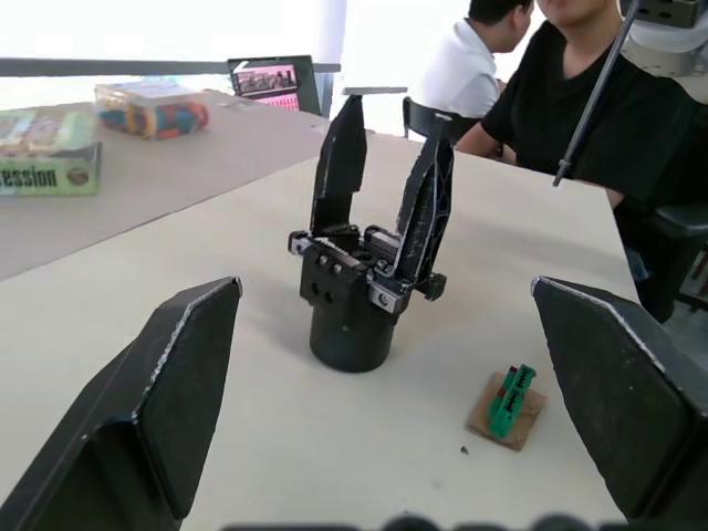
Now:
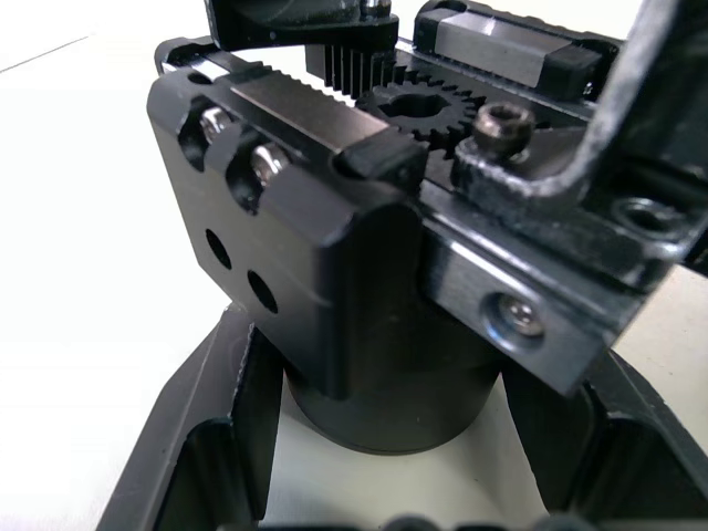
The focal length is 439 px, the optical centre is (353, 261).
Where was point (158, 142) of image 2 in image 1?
[302, 265]
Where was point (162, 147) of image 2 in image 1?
[302, 267]
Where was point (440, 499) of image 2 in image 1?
[369, 399]
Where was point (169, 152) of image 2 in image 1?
[305, 268]
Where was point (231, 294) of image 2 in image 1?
[315, 307]
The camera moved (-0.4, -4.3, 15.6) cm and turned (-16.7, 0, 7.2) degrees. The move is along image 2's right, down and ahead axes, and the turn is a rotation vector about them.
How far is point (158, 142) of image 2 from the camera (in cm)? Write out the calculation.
Same point in image 1: (302, 265)
Lens distortion: small
Without the rotation = (302, 265) rotated by (16.7, 0, -7.2) degrees = (293, 141)
Parallax in x = 293 - 158 = 135 px
Pixels from centre = 293 - 353 = -60 px
Depth = (focal length · move right - pixels from centre · move ahead) / parallax = (439 · (-0.4) - (-60) · 15.6) / 135 = (-175.6 - (-936)) / 135 = 760.4 / 135 = 5.6 cm
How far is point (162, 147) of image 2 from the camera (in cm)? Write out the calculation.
Same point in image 1: (302, 267)
Lens distortion: small
Without the rotation = (302, 267) rotated by (16.7, 0, -7.2) degrees = (293, 143)
Parallax in x = 293 - 162 = 131 px
Pixels from centre = 293 - 353 = -60 px
Depth = (focal length · move right - pixels from centre · move ahead) / parallax = (439 · (-0.4) - (-60) · 15.6) / 131 = (-175.6 - (-936)) / 131 = 760.4 / 131 = 5.8 cm
